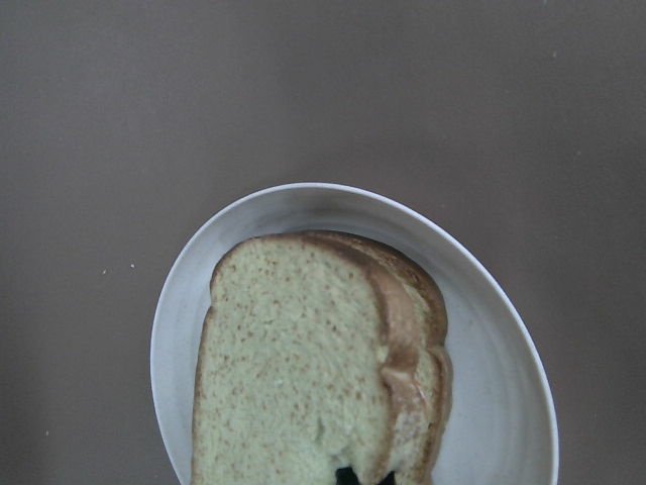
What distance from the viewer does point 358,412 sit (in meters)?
0.161

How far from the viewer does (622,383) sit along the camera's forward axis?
0.576 ft

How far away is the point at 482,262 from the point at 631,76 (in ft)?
0.282

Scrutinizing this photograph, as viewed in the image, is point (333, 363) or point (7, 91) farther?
point (7, 91)

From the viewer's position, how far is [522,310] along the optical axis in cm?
19.0

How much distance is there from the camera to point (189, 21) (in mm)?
262

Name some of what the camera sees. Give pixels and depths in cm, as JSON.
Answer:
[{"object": "plate", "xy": [496, 354], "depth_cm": 19.6}, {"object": "stacked slices", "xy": [303, 364], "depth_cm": 17.5}]

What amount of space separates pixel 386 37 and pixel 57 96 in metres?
0.241

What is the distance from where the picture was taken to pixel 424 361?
181mm

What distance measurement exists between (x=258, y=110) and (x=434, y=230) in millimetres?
113

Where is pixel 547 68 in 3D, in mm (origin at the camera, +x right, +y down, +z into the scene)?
(86, -67, 180)

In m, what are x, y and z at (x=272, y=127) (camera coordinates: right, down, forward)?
(-0.027, -0.058, 0.241)

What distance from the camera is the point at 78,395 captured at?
13.30 inches

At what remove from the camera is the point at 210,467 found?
206mm

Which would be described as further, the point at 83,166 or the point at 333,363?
the point at 83,166

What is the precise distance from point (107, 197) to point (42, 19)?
0.138 metres

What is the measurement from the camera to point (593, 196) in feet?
0.577

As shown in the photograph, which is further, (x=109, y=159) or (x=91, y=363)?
(x=91, y=363)
